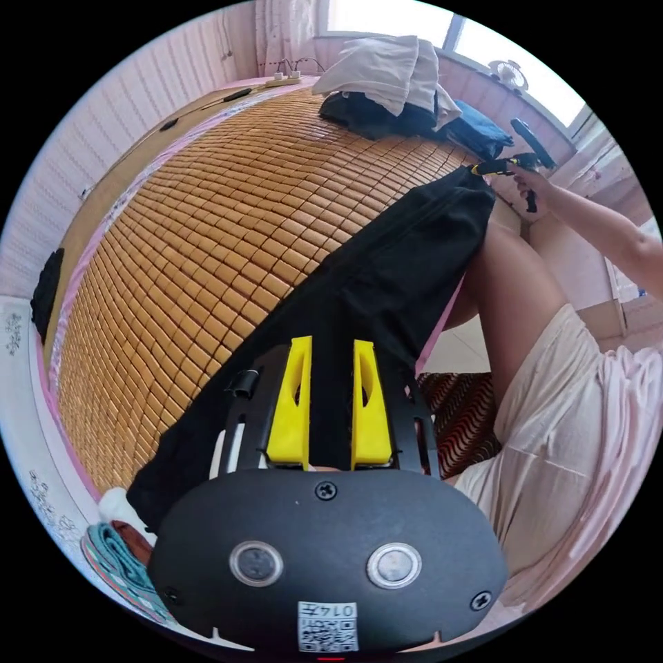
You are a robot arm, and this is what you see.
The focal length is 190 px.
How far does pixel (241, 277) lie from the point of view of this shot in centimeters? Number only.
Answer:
27.5
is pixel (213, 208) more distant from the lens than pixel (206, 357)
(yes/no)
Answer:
Yes
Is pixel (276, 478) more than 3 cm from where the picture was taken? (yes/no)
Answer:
Yes
